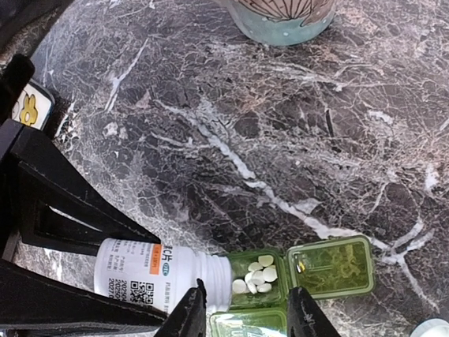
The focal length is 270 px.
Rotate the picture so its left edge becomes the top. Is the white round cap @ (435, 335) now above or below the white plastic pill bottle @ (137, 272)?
below
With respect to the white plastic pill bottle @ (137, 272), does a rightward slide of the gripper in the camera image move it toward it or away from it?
away from it
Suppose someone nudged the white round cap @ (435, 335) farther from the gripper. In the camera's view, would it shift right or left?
right
